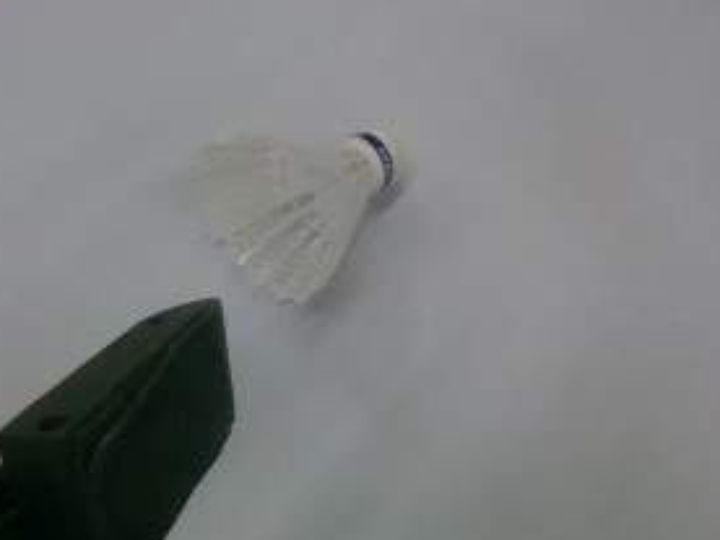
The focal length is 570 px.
(1) Is the distance from the camera to the spot at pixel <544, 105> greater than the distance to the spot at pixel <515, 476>?
Solution: yes
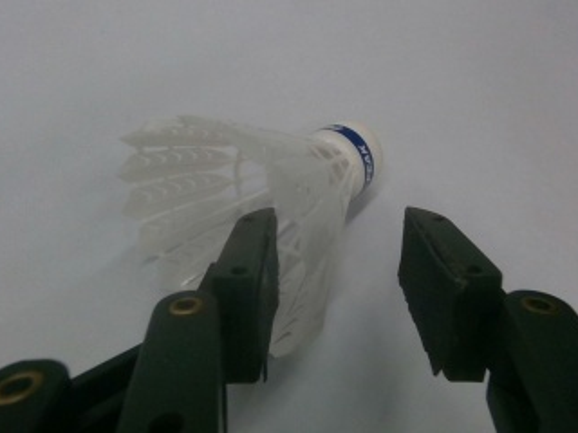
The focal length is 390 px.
(2) Is the distance from the camera to the spot at pixel <134, 82> greater than the distance to the spot at pixel <138, 262>?
Solution: yes
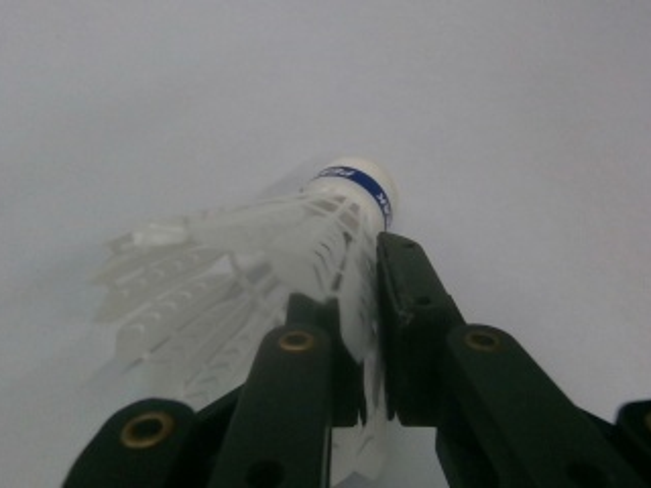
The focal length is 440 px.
(3) Is the distance from the camera to the spot at pixel <576, 165> greater than the distance to the spot at pixel <458, 273>?
Solution: yes
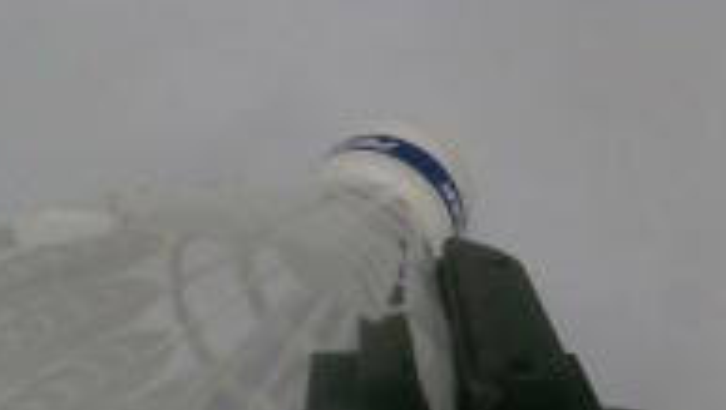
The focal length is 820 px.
(4) Is the distance from the camera to the spot at pixel <133, 144> greater than the distance to the spot at pixel <626, 186>?
Solution: no
